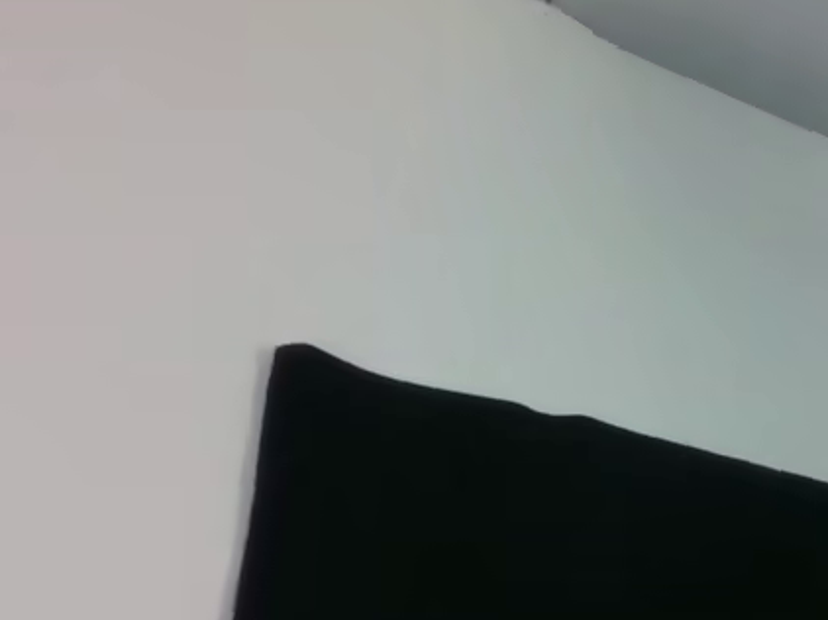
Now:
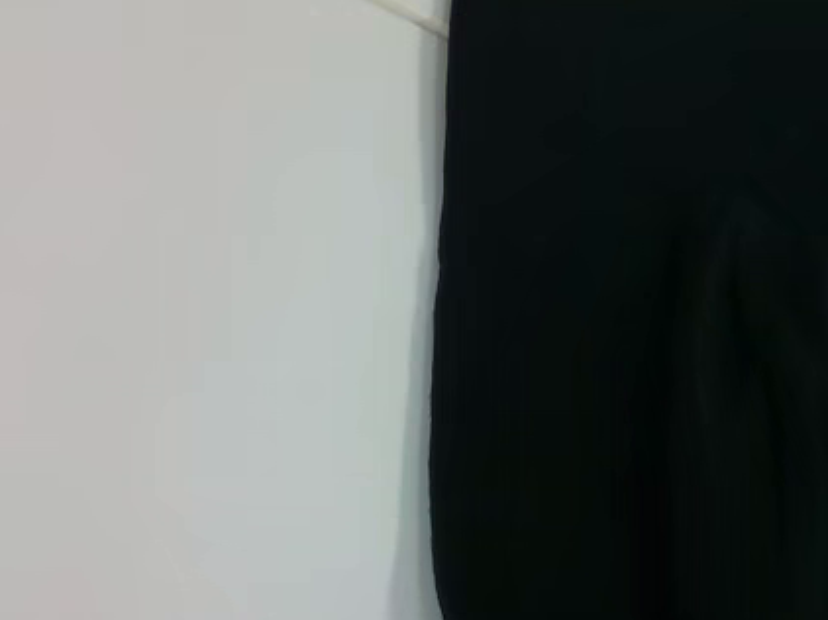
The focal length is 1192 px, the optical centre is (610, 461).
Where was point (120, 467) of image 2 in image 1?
out of view
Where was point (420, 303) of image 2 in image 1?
out of view
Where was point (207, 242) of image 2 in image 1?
out of view
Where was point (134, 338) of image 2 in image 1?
out of view
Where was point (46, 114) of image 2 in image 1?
out of view
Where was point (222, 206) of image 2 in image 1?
out of view
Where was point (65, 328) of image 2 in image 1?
out of view
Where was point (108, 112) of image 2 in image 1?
out of view
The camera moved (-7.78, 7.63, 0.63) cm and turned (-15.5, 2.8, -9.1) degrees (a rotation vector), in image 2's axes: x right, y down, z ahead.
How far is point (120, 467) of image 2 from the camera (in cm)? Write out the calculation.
In image 1: out of view, so can't triangulate
Depth by eye ≈ 19.0 cm
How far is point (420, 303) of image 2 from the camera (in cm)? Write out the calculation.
In image 1: out of view, so can't triangulate
Depth by eye ≈ 24.0 cm
